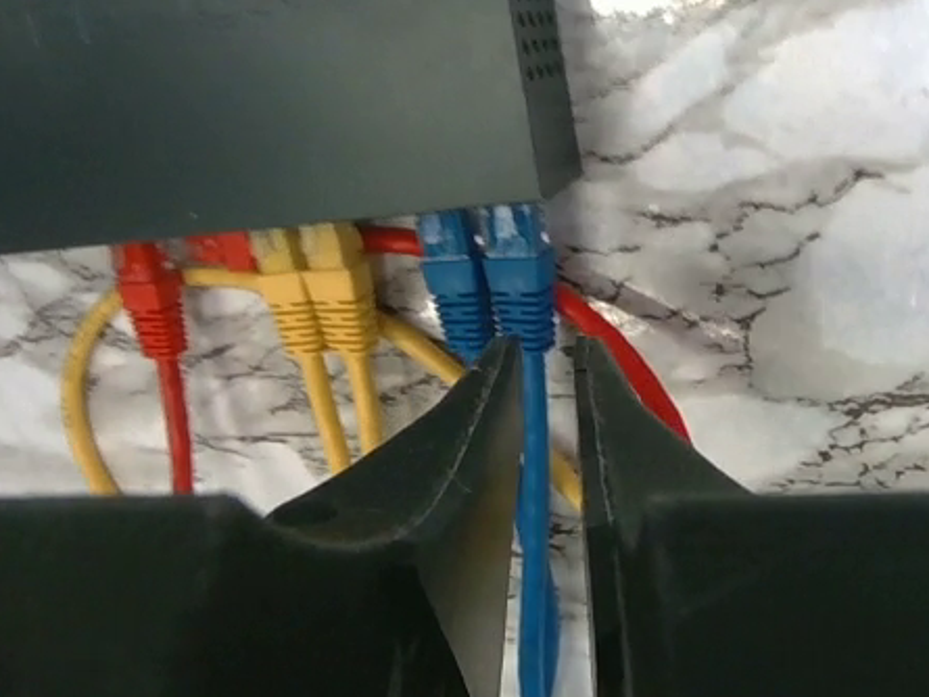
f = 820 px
With respect to the gripper, is the red plug seen at (149, 280) located on the left or on the right?
Answer:
Left
Looking down the gripper's axis, how far ahead of the tips is the yellow plug seen at (339, 280)? Answer in metres.
Answer:
0.033 m
How far must you still advance to be level with the red plug seen at (149, 280)? Answer in metres.
Answer:
0.045 m
Where does the yellow plug seen at (339, 280) sit, left or right, with respect to the gripper?
Answer:
Left
